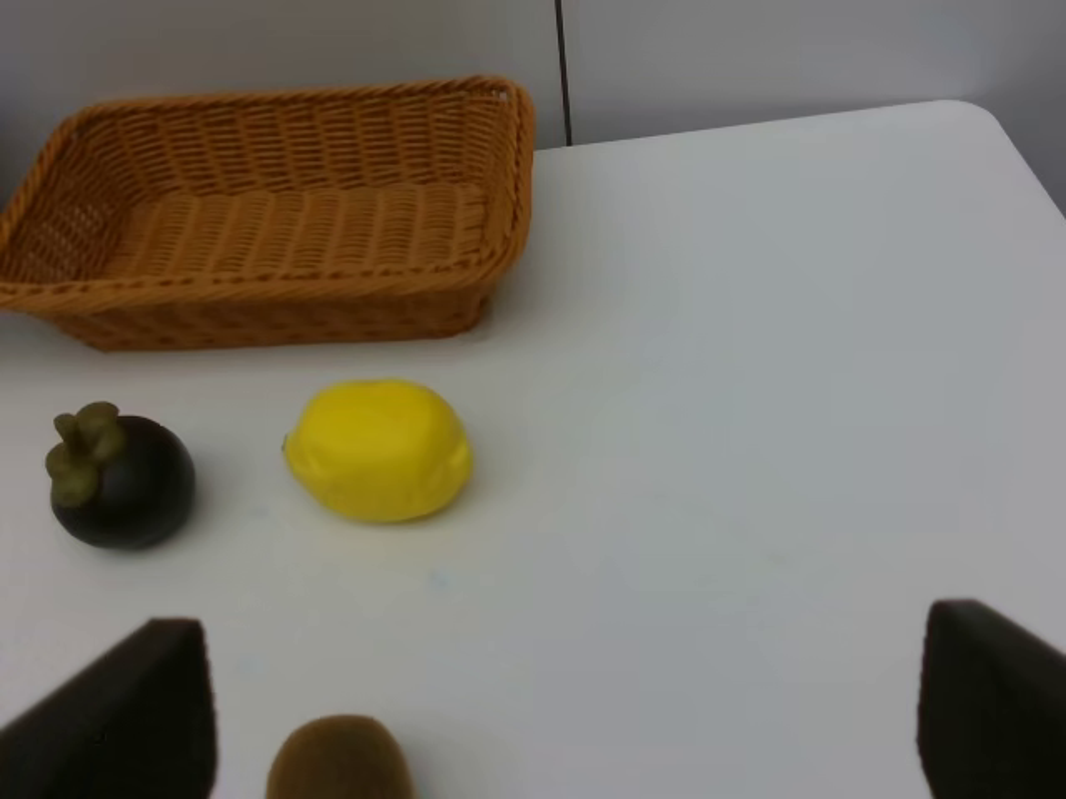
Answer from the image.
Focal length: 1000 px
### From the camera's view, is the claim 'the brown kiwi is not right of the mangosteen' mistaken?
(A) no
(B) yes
B

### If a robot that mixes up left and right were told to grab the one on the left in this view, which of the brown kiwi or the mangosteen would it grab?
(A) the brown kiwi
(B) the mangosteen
A

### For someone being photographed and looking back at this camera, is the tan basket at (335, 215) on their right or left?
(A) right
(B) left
A

